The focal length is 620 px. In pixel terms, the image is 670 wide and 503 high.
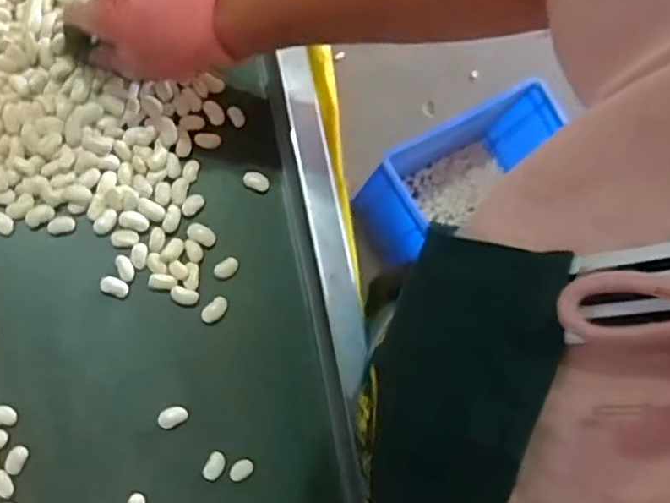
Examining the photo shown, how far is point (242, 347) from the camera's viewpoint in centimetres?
46.8

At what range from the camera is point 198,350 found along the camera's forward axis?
0.46 m

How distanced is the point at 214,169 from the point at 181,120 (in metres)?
0.05

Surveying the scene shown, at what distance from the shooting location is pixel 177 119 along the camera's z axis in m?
0.50

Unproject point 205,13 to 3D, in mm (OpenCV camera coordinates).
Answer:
(-88, -154, 414)

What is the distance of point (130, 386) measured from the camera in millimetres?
439

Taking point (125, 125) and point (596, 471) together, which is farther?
point (125, 125)

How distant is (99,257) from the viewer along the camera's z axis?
456 millimetres

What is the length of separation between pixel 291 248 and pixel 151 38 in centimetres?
18.5

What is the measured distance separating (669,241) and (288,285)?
0.30m

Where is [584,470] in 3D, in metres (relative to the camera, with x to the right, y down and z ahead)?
(0.083, 0.076, 0.228)

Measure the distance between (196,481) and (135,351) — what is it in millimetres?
107

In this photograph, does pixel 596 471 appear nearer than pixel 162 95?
Yes

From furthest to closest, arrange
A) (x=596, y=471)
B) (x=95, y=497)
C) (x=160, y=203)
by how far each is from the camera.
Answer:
(x=160, y=203) > (x=95, y=497) > (x=596, y=471)

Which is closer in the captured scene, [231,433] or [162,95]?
[231,433]

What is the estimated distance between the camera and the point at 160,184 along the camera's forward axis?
48.2 cm

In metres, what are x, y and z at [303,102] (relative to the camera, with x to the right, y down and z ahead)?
(-0.031, -0.121, 0.533)

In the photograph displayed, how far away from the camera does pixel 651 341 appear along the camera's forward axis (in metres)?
0.21

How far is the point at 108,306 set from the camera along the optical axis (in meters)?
0.45

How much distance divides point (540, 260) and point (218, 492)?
299 millimetres

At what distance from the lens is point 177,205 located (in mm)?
482

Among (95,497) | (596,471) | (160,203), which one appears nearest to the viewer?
(596,471)

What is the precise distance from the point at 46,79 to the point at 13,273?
0.513ft
